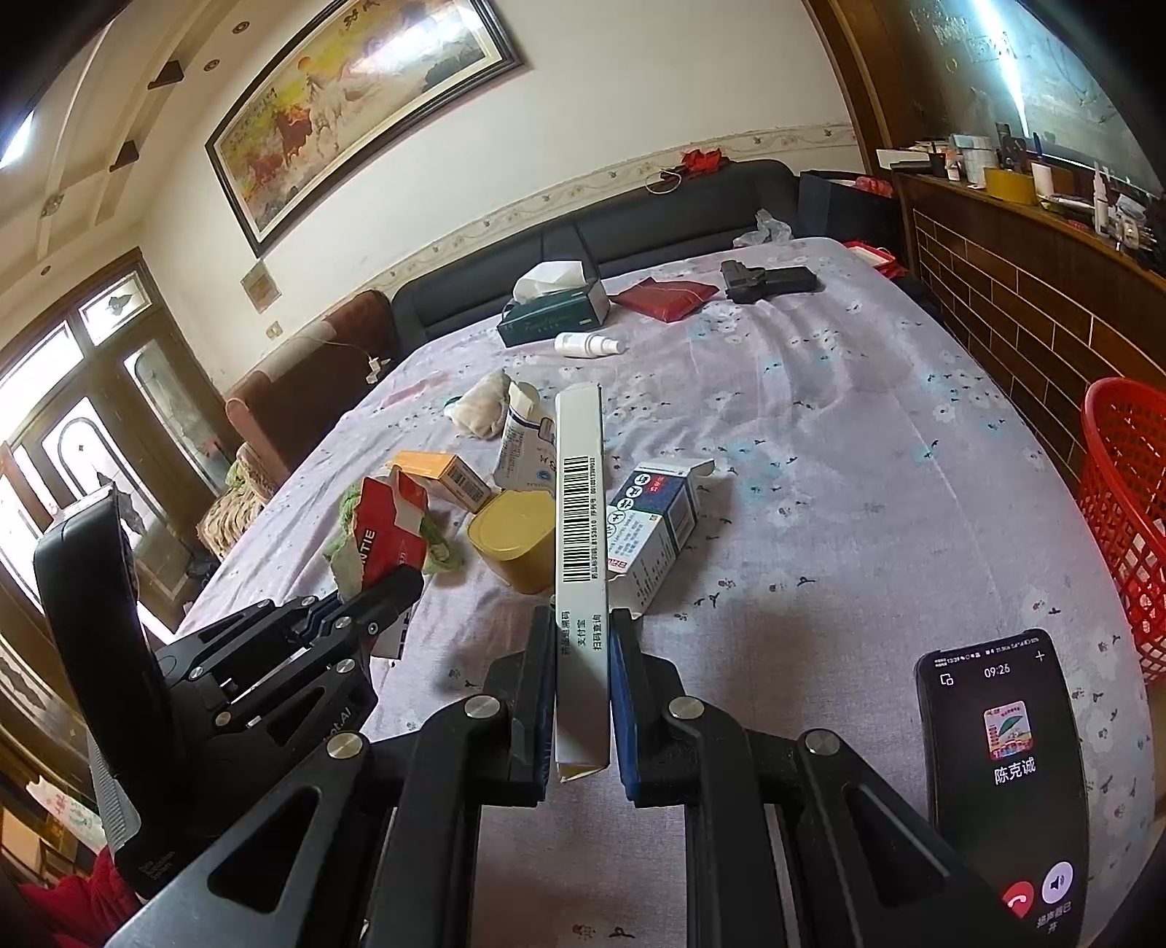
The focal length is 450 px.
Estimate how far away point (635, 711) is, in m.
0.079
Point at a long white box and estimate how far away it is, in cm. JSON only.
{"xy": [581, 526], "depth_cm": 12.2}
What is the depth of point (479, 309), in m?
1.683
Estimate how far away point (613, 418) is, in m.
0.372
